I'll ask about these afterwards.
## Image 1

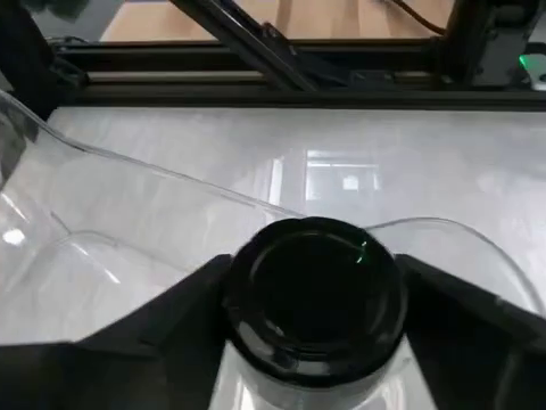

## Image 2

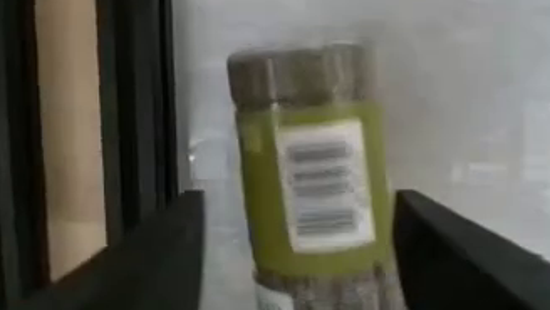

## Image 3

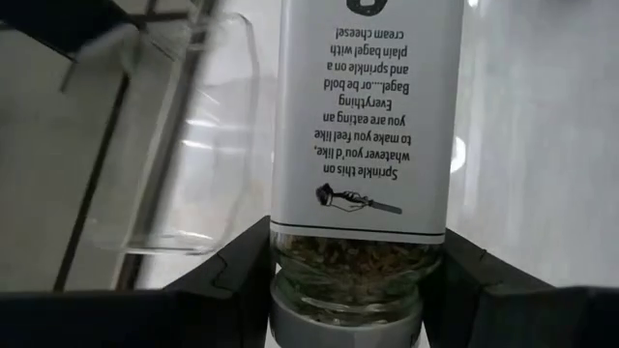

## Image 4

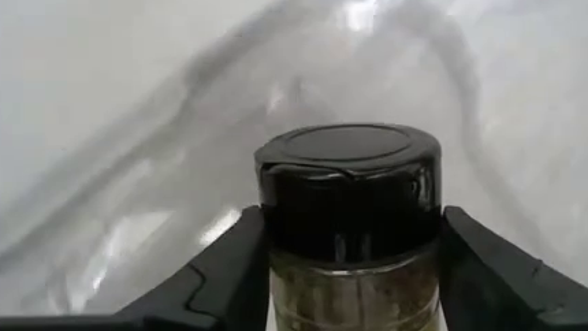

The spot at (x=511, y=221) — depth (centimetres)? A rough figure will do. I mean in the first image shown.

Roughly 23cm

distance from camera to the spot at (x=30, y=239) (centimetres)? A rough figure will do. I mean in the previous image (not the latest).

Roughly 177cm

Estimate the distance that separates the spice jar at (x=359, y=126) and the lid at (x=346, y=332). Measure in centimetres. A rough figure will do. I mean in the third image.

Roughly 4cm

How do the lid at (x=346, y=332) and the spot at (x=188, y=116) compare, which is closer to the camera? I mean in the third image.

The lid at (x=346, y=332)

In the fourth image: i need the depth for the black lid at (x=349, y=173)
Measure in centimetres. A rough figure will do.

Roughly 8cm

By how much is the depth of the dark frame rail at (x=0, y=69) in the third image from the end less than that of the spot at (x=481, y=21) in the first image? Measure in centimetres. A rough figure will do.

6cm

